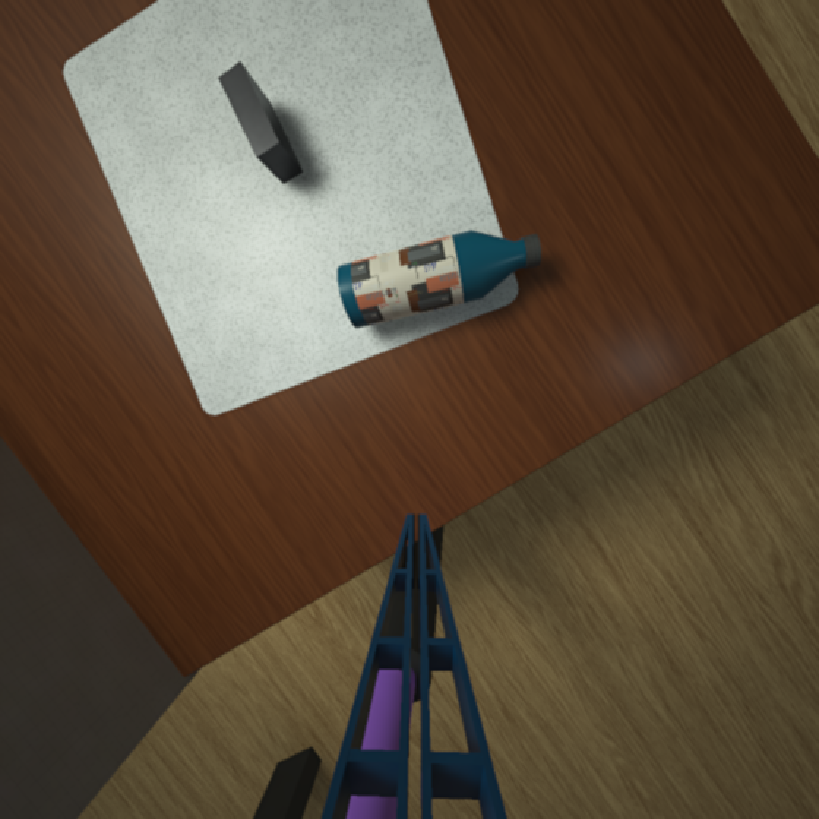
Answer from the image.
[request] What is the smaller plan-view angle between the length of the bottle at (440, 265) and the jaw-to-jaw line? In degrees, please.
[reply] 12 deg.
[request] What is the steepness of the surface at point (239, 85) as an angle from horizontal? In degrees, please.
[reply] 0 deg.
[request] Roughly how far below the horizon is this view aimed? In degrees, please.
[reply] 79 deg.
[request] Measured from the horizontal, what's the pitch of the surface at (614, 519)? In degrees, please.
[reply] 0 deg.
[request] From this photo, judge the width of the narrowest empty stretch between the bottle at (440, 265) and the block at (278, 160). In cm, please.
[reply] 12.5 cm.
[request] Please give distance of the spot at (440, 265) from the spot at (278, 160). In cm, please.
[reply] 21.1 cm.
